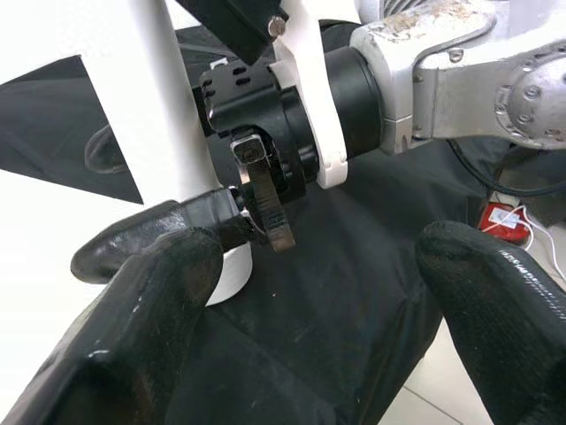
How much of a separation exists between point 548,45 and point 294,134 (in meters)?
0.10

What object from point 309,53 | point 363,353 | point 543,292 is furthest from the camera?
point 363,353

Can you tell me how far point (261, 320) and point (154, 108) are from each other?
0.419 ft

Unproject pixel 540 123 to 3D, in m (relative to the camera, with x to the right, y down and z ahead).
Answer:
(0.098, -0.034, 0.136)

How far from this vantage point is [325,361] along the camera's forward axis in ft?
0.62

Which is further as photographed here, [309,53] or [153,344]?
[309,53]

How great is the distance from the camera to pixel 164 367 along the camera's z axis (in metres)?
0.07

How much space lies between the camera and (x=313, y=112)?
0.434ft

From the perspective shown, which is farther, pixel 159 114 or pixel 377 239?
pixel 377 239

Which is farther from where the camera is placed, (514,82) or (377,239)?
(377,239)

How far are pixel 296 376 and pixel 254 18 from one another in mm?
164

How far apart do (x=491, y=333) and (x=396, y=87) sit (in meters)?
0.10

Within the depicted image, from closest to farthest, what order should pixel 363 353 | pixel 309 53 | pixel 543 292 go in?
pixel 543 292 < pixel 309 53 < pixel 363 353

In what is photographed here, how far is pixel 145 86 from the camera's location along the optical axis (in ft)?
0.46

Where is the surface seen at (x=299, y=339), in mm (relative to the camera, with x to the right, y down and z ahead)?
(7, 71, 198)

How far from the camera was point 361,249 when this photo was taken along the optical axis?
0.774ft

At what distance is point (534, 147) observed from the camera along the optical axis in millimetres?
145

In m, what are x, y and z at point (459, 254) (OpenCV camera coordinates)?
(0.039, 0.010, 0.080)

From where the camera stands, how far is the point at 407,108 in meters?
0.14

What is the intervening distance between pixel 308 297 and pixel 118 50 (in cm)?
15.8

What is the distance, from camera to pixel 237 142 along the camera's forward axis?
13.2cm

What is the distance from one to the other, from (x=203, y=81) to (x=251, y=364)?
143 mm

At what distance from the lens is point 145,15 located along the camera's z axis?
0.425ft
